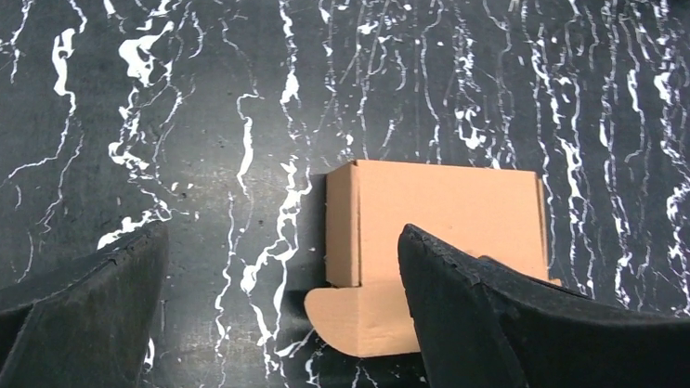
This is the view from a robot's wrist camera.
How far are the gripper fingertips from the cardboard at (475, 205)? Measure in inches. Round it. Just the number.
9
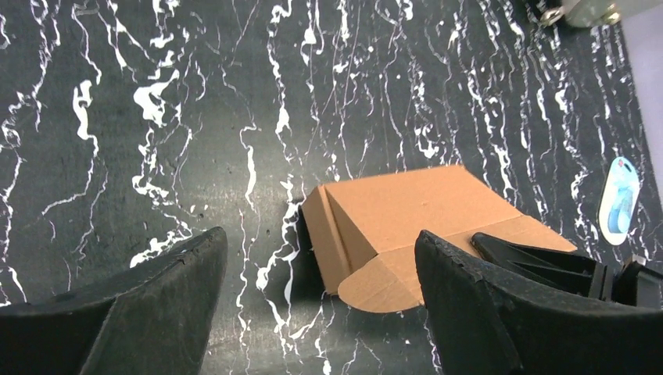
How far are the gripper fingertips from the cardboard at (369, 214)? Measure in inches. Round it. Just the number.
5
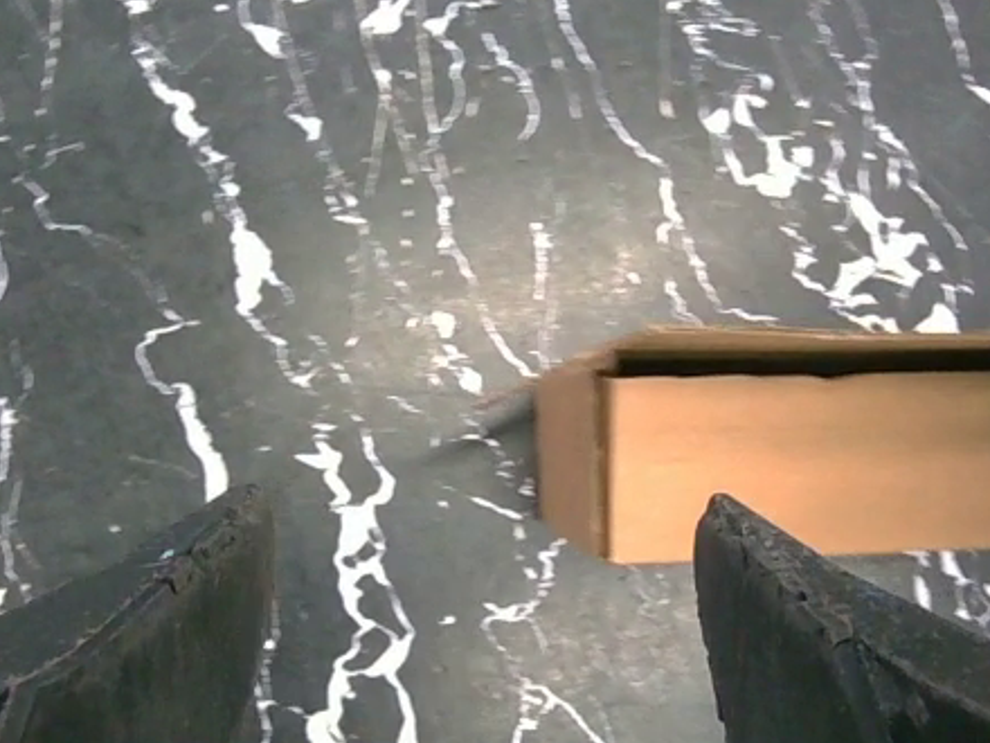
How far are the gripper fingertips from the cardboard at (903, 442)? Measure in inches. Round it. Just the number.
6
